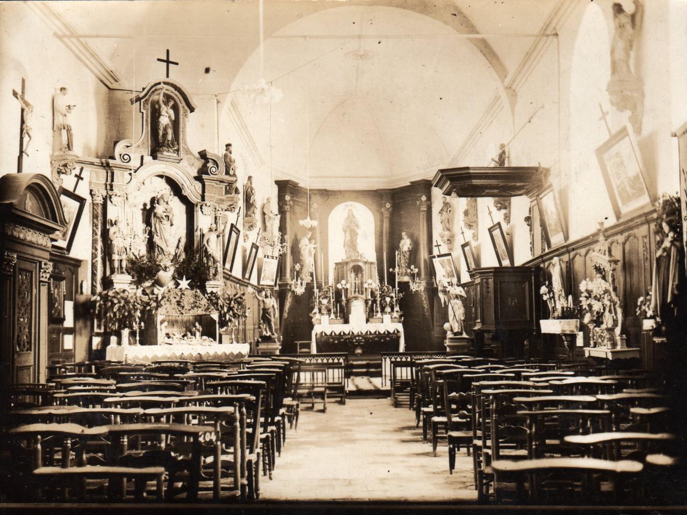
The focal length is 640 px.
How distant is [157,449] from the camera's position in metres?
4.66

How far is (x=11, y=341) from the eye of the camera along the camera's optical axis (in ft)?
24.4

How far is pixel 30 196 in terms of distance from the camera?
8.20 meters

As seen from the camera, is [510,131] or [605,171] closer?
[605,171]

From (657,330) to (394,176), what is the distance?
52.0 feet

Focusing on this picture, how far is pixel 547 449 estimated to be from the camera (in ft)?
17.1

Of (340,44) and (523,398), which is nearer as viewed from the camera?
(523,398)

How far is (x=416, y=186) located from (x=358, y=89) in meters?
3.87

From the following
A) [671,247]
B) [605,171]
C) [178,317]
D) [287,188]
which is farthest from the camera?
[287,188]

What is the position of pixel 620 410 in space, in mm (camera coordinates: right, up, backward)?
(2634, -1451, -6071)

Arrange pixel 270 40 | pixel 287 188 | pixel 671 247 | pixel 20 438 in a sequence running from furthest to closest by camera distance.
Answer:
pixel 287 188, pixel 270 40, pixel 671 247, pixel 20 438

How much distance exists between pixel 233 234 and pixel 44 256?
7023 mm

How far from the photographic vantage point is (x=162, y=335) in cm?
1240

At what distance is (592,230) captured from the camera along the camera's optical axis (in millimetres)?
10068

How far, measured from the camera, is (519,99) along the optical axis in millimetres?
13959

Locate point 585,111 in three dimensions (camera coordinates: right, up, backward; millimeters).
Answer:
(3904, 2358, -10310)

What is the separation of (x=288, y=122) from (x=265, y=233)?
3.52 metres

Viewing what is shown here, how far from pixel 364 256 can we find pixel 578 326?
1229cm

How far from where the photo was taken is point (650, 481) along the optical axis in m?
3.78

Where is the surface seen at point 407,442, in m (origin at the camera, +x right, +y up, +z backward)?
(0.81, -2.33, -8.08)

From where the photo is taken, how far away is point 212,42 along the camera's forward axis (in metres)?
14.4

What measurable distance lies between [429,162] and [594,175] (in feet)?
37.5

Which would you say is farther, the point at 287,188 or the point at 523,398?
the point at 287,188
